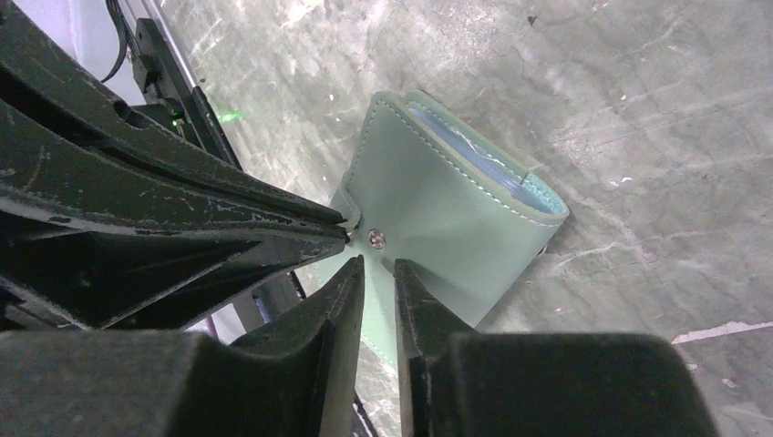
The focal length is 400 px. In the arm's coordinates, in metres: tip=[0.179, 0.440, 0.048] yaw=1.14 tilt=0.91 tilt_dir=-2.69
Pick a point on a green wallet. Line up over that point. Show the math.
Green wallet: at (444, 204)
Spot straight below the gripper: (436, 240)
Error right in the image ≈ 0.021 m
Error up in the image ≈ 0.027 m
Image right, in the arm's axes = (cos(yaw), sin(yaw)) = (cos(1.14), sin(1.14)) = (0.418, 0.909)
Image up, in the arm's axes = (-sin(yaw), cos(yaw)) = (-0.909, 0.418)
Move = error right × image right + error up × image up = 0.021 × (0.418, 0.909) + 0.027 × (-0.909, 0.418) = (-0.016, 0.030) m
Goal = tip + move = (0.179, 0.440) + (-0.016, 0.030) = (0.163, 0.470) m
Length of the move = √((-0.016)² + 0.030²) = 0.034 m
Lined up to begin with (within 0.02 m)? 0.034 ≥ 0.02, so no
